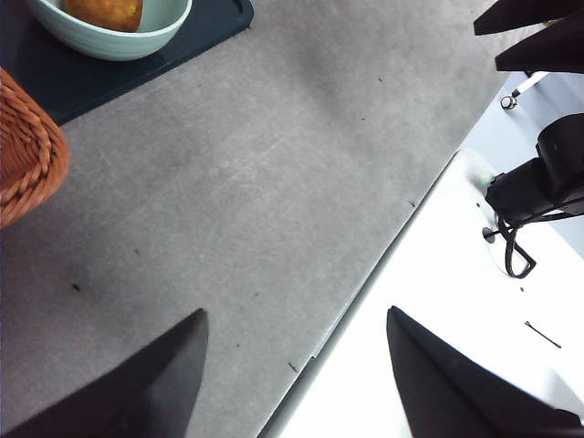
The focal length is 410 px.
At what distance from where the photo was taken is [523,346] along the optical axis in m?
0.44

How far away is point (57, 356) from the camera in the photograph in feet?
0.80

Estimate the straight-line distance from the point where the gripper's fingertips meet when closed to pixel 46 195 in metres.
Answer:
0.17

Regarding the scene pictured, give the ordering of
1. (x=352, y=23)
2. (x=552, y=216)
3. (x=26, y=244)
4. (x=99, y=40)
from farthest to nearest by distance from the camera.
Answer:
(x=352, y=23) > (x=552, y=216) > (x=99, y=40) > (x=26, y=244)

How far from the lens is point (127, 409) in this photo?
0.247ft

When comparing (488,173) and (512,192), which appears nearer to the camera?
(512,192)

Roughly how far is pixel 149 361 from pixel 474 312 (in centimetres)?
39.6

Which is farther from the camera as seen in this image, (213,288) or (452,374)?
(213,288)

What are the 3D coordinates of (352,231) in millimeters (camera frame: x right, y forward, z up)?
(50, 388, -11)

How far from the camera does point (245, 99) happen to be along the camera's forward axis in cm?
38.6

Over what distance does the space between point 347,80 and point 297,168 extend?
5.79 inches

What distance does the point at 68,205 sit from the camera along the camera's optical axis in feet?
0.92

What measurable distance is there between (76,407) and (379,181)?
0.39 m

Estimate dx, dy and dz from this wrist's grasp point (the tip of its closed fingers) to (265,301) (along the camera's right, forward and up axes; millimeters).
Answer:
(-27, 197, -34)

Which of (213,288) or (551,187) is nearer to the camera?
(213,288)

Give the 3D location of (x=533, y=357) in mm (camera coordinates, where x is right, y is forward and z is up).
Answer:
(246, 437, -145)

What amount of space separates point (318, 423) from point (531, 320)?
0.29 meters

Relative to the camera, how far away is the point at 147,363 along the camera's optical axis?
0.292 ft

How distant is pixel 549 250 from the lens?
1.726 ft

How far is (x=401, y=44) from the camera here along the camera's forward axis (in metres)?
0.55

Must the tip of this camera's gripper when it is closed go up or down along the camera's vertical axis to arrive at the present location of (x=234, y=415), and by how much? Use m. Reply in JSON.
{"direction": "down", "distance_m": 0.102}

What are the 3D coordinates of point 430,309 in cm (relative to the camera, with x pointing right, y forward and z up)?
(12.5, 39.6, -8.6)

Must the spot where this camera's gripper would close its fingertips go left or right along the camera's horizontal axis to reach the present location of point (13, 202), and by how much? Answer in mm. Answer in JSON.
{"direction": "left", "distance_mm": 145}

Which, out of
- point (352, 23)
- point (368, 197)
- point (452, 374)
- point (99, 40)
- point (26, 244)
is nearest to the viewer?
point (452, 374)

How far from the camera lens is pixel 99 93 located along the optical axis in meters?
0.32

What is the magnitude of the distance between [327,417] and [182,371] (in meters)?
0.24
